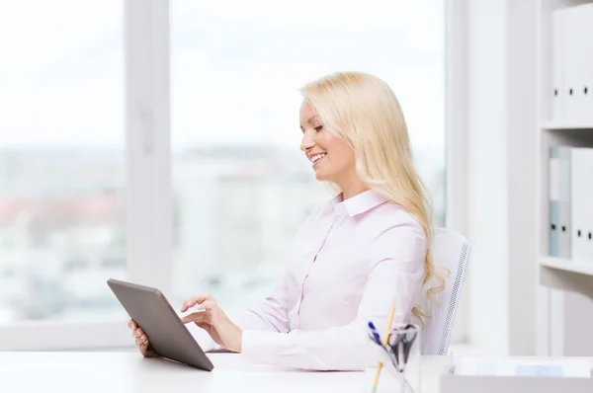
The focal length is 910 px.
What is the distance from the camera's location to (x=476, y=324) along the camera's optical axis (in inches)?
146

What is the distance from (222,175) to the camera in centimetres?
362

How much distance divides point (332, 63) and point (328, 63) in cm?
2

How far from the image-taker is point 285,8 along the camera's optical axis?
3645 mm

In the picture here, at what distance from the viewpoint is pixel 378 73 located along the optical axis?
370 centimetres

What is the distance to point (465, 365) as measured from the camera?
1558 millimetres

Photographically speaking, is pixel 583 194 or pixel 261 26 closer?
pixel 583 194

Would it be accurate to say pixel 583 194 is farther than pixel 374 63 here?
No

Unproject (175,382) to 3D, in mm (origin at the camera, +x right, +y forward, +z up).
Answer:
(-228, 1719, -351)

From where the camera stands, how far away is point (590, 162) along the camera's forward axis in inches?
107

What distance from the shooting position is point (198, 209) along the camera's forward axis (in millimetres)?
3607

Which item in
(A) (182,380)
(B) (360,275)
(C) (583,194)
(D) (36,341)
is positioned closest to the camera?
(A) (182,380)

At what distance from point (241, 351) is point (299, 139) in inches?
74.4

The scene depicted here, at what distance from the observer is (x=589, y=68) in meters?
2.71

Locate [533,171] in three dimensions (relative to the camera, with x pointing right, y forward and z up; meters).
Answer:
(0.90, 3.49, 0.10)

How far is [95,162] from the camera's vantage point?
3.49 metres

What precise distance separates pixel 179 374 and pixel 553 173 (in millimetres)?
1548

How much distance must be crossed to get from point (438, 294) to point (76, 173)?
184 centimetres

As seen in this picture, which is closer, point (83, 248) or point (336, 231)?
point (336, 231)

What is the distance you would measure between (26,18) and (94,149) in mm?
553

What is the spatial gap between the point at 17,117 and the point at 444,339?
2.05 m

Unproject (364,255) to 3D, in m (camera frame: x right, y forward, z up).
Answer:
(0.15, 2.08, -0.13)

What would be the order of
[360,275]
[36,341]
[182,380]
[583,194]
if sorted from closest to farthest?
[182,380] → [360,275] → [583,194] → [36,341]
